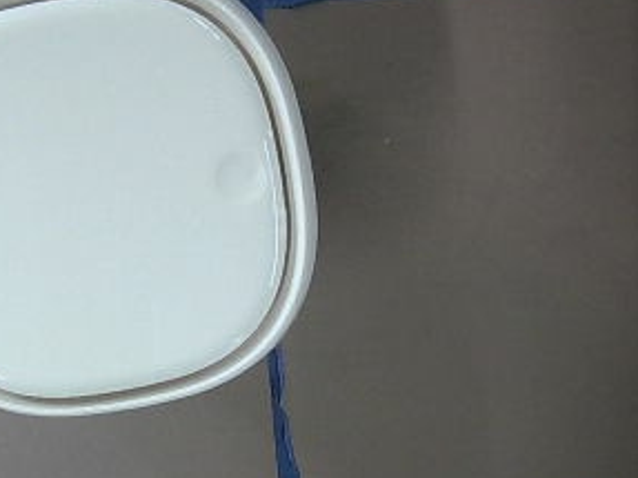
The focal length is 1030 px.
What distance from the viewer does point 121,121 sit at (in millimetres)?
293

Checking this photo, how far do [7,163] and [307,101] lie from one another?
0.17 meters

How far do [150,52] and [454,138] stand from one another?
183 mm

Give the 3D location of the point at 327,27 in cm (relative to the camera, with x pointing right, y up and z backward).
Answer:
(0.3, 8.6, -42.9)

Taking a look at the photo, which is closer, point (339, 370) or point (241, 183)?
point (241, 183)

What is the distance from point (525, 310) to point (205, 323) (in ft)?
0.64

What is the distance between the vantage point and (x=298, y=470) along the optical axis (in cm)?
45.8

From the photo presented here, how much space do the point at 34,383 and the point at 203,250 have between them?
0.07 metres

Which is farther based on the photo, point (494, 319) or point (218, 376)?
point (494, 319)

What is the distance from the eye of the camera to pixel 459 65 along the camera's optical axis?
437 mm

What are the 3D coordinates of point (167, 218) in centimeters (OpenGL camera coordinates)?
(-4.4, 0.6, -29.9)

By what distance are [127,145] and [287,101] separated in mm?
48

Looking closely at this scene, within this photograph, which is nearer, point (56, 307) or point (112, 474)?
point (56, 307)

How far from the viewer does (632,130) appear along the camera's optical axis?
449 mm

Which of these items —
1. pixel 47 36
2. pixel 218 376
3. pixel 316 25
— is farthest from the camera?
pixel 316 25

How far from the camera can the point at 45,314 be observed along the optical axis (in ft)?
0.98

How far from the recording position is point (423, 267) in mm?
449

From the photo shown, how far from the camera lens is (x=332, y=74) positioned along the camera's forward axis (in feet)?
1.42

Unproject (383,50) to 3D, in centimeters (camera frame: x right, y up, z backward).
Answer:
(2.6, 7.7, -43.3)

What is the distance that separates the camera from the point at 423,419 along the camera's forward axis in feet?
1.51

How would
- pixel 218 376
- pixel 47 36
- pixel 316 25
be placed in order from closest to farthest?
1. pixel 47 36
2. pixel 218 376
3. pixel 316 25

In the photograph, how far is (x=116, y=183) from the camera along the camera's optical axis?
0.969ft

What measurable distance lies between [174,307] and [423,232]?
0.556 ft
